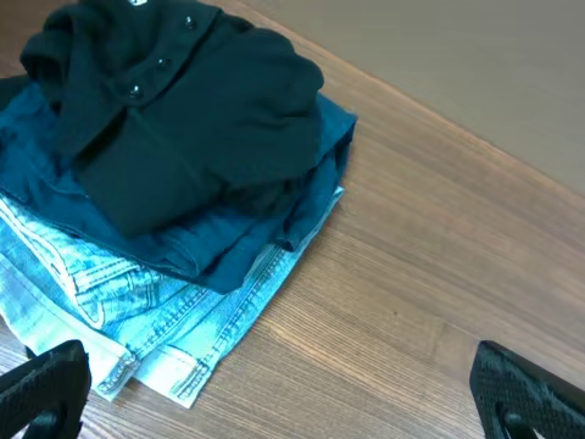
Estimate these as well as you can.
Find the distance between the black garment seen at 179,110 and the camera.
29.0cm
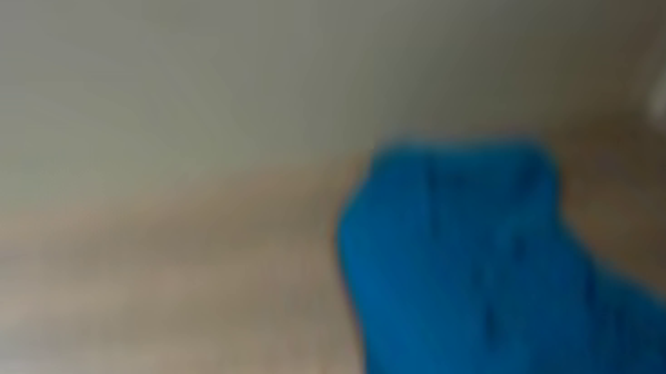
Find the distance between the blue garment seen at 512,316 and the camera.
56.3cm
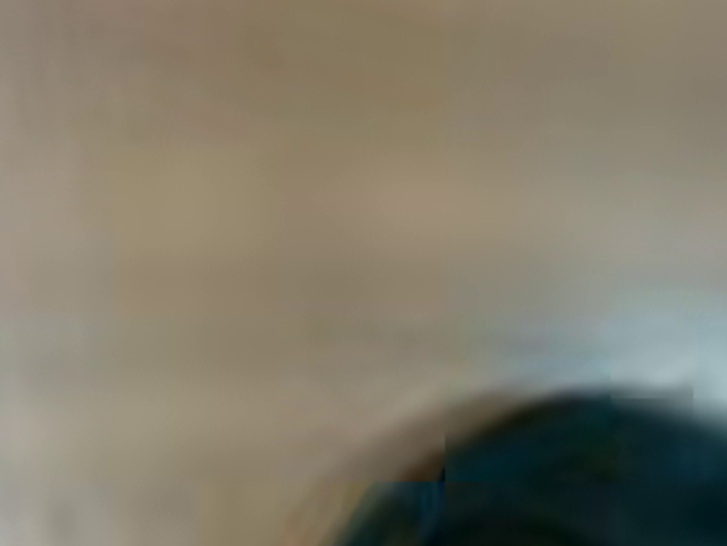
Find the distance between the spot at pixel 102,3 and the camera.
37.7cm
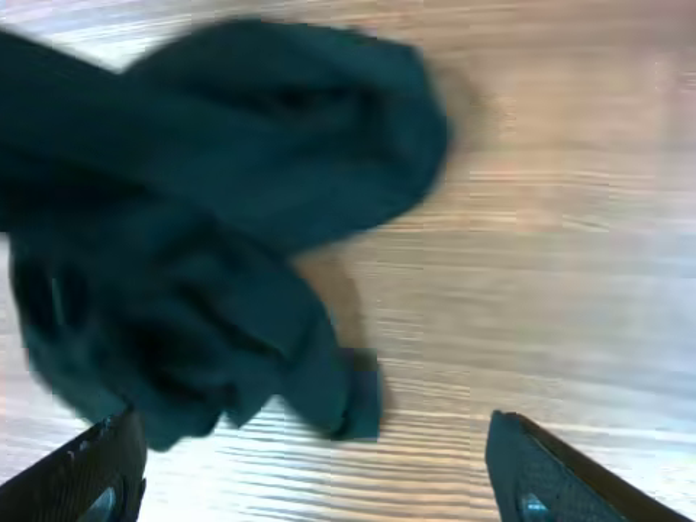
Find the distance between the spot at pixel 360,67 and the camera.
28.9cm
